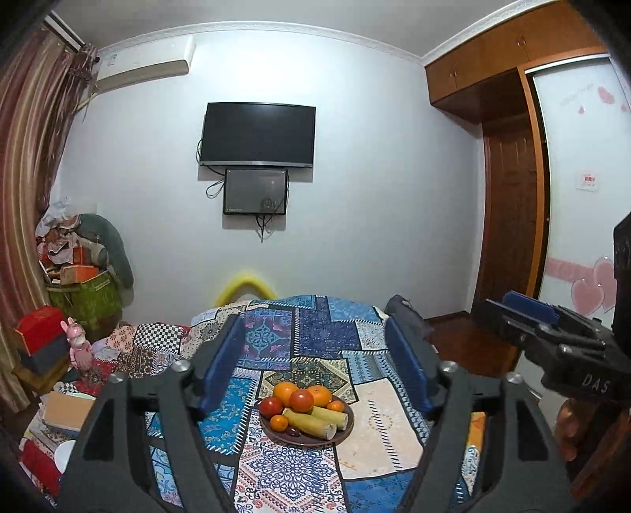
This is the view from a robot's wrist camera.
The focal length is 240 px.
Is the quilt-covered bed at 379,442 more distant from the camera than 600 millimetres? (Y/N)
N.

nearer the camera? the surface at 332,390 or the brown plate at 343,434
I'd say the brown plate at 343,434.

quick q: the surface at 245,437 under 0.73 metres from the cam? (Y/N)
Y.

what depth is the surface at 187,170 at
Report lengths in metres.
Around 1.372 metres.

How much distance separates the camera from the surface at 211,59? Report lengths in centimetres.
Approximately 122.9 centimetres.

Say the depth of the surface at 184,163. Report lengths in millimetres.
Estimated at 1357 millimetres.

